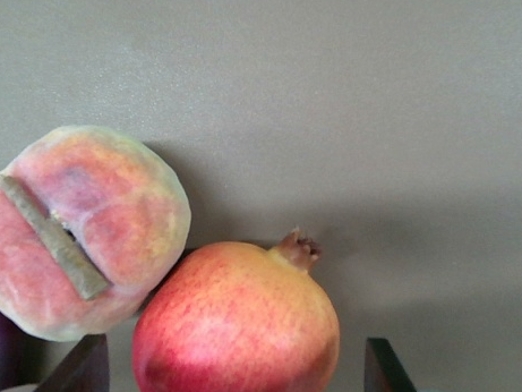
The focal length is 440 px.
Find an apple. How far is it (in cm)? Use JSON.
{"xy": [236, 345], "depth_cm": 14.3}
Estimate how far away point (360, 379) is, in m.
0.204
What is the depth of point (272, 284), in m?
0.157
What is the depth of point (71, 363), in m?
0.128
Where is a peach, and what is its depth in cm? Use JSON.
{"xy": [76, 232], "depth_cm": 12.9}
